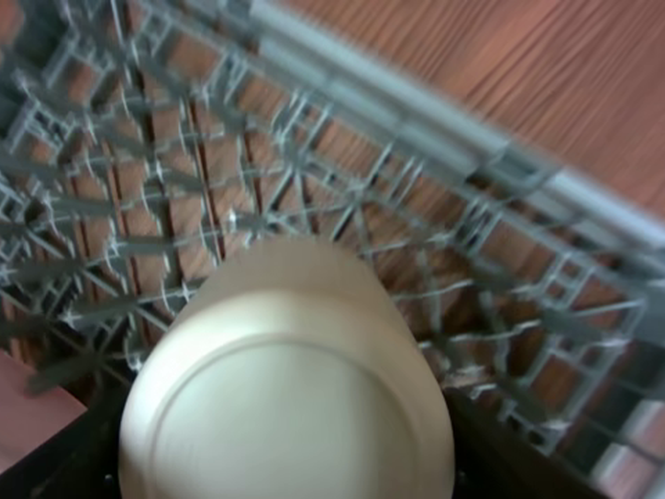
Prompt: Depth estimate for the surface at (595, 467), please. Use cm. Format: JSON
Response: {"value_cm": 29.2}

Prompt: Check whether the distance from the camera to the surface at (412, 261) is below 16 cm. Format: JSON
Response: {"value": false}

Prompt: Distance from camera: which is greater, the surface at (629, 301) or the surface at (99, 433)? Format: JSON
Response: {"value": "surface at (629, 301)"}

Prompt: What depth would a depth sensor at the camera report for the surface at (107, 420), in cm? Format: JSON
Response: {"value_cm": 7.2}

